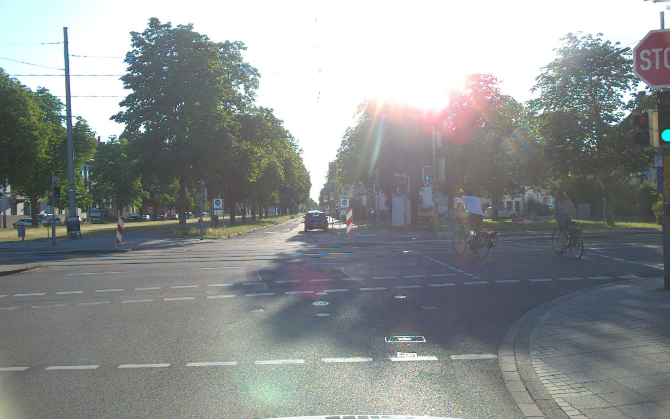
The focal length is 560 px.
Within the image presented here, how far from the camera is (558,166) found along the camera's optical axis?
32990 mm

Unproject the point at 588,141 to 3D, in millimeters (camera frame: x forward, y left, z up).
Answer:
(31901, -14022, 3492)

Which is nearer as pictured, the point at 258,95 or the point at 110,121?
the point at 110,121

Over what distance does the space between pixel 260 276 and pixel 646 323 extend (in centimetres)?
813

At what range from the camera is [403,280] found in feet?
37.9

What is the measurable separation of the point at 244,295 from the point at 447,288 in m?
3.75

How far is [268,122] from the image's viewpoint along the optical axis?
49.7 metres

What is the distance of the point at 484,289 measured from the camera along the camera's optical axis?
1031 centimetres

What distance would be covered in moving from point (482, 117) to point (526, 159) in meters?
4.60

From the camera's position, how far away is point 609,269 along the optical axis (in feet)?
41.8

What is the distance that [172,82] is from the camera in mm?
39014

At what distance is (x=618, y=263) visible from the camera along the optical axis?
1367 centimetres

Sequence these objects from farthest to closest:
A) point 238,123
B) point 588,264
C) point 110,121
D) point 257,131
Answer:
point 257,131, point 238,123, point 110,121, point 588,264

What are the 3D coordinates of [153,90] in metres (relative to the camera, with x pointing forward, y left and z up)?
(34.58, 11.47, 6.75)

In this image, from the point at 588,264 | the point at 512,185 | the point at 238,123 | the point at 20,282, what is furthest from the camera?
the point at 512,185

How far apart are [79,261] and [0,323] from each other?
9.79 metres

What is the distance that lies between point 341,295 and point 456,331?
3.06m

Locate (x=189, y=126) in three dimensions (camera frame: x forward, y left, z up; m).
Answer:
(39.54, 10.58, 5.33)

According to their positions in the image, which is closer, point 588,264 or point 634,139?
point 588,264

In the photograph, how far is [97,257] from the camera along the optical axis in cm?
1853

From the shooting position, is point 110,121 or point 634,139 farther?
point 110,121

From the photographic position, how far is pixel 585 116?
1514 inches

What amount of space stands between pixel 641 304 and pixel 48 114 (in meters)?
74.7
